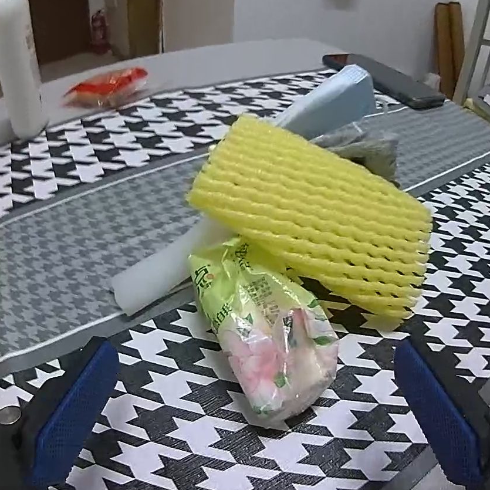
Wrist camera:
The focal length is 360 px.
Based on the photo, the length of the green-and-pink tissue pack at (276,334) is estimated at 2.8 inches.
